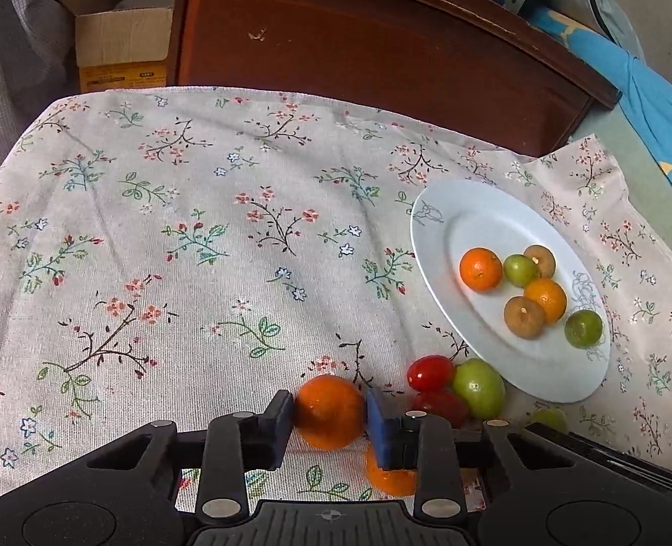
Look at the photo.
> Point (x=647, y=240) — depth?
About 0.282 metres.
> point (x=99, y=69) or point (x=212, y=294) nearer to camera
Point (x=212, y=294).
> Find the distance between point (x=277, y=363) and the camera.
About 0.175 metres.
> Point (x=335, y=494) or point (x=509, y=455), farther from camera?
Point (x=335, y=494).
